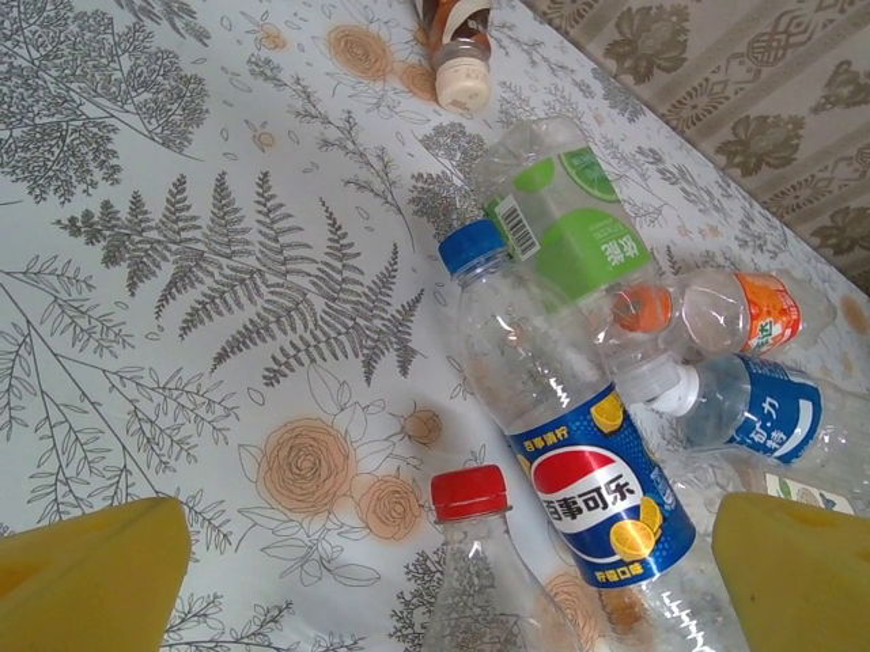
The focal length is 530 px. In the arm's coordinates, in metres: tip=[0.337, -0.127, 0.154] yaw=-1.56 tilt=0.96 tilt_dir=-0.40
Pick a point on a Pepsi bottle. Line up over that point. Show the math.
Pepsi bottle: pixel (583, 476)
Where the gripper would land: (272, 537)
Error right in the image ≈ 0.114 m
Error up in the image ≈ 0.023 m
Image right, in the arm's axes = (cos(yaw), sin(yaw)) = (cos(-1.56), sin(-1.56)) = (0.011, -1.000)
Image up, in the arm's axes = (-sin(yaw), cos(yaw)) = (1.000, 0.011)
Move = error right * image right + error up * image up = 0.114 * (0.011, -1.000) + 0.023 * (1.000, 0.011) = (0.024, -0.114) m
New position = tip + move = (0.337, -0.127) + (0.024, -0.114) = (0.361, -0.241) m
Distance to move = sqrt(0.024^2 + (-0.114)^2) = 0.116 m
Already lined up (within 0.02 m)? 0.116 >= 0.02, so no
